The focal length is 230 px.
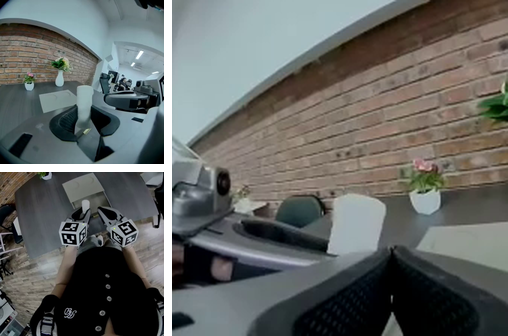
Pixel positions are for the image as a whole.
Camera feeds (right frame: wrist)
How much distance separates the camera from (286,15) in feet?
2.94

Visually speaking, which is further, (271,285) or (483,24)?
(483,24)

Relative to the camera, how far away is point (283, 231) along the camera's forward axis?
191 millimetres

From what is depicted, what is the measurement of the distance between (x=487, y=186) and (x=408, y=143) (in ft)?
1.08

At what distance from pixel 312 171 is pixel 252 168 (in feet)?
2.13

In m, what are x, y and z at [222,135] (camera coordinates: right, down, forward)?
(-1.013, -0.250, 1.909)

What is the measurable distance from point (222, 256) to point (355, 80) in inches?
34.85

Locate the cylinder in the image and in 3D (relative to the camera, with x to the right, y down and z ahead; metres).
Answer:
[358,221], at (0.012, 0.036, 0.154)

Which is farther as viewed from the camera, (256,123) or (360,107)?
(256,123)

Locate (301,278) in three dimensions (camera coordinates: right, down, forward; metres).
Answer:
(-0.016, 0.042, 0.086)

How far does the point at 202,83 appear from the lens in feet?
5.31

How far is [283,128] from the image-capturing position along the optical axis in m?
1.30

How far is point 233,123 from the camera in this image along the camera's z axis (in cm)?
170.7

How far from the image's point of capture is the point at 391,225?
0.64m

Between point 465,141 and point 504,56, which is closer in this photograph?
point 504,56

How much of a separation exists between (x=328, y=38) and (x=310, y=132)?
49.3 centimetres

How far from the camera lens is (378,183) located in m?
0.96

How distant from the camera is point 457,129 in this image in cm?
68.4
